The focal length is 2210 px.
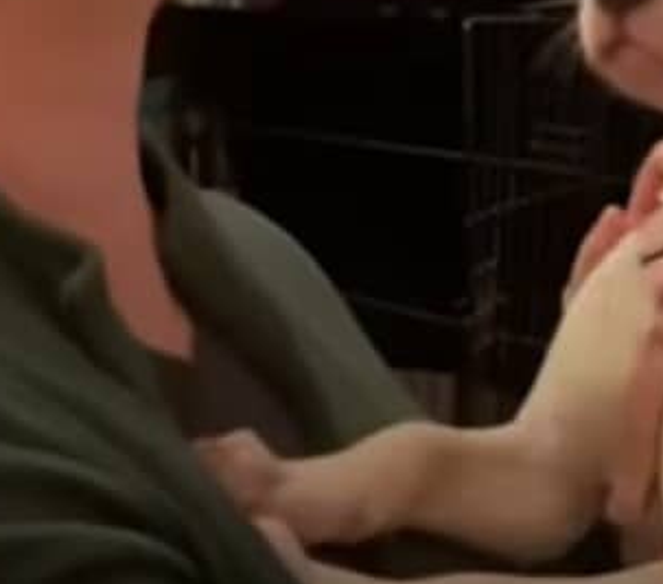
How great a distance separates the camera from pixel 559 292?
170 cm

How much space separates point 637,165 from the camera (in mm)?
1671

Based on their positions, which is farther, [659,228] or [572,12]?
[572,12]

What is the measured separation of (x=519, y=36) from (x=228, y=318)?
688 mm

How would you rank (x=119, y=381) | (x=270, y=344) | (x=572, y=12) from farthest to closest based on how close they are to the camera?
(x=572, y=12) > (x=270, y=344) > (x=119, y=381)

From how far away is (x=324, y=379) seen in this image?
3.93 feet

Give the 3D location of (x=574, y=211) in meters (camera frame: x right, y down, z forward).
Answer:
(0.19, -0.06, 1.69)

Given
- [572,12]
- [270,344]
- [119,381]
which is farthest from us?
[572,12]

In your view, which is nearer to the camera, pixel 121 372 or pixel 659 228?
pixel 121 372

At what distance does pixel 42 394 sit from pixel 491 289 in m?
0.96

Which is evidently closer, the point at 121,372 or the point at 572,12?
the point at 121,372

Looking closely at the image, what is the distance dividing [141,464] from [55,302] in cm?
9

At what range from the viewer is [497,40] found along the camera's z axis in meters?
1.74

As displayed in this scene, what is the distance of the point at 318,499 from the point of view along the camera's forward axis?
44.0 inches

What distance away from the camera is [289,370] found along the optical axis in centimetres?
116

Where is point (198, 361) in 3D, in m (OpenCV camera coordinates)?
(-0.07, 0.03, 1.09)

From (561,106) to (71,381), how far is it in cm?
90

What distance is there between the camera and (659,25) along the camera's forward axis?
1.13 metres

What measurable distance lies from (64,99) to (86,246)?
131mm

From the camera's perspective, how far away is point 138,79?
3.51 ft

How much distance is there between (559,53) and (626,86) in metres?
0.41

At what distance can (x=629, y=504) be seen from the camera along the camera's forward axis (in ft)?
4.09

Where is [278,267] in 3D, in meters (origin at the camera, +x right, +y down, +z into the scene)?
(-0.03, -0.01, 1.25)
